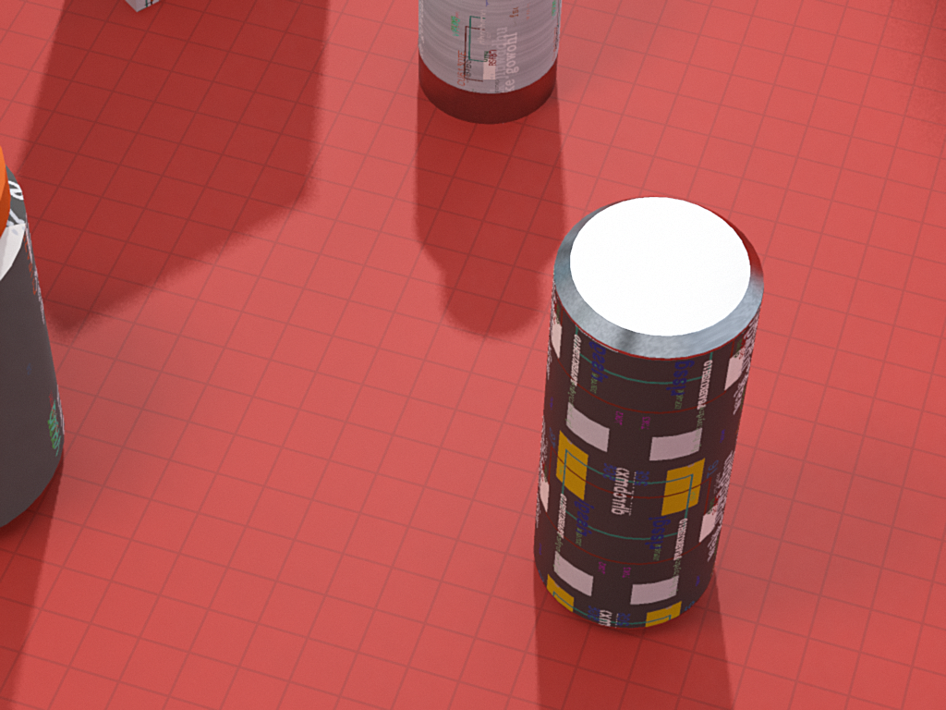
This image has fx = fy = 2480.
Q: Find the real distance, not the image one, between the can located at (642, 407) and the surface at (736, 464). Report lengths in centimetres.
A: Straight-line distance, the can located at (642, 407) to the surface at (736, 464): 13 cm.
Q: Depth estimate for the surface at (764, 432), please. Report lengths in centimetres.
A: The distance between the lens and the surface at (764, 432) is 76 cm.
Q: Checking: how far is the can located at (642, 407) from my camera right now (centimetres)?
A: In this image, the depth of the can located at (642, 407) is roughly 62 cm.
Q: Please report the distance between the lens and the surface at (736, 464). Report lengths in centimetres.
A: Looking through the camera, the surface at (736, 464) is about 75 cm away.
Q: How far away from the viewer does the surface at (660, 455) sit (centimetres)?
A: From the viewpoint of this photo, the surface at (660, 455) is 64 cm away.
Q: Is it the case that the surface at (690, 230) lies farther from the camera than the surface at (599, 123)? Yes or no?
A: No
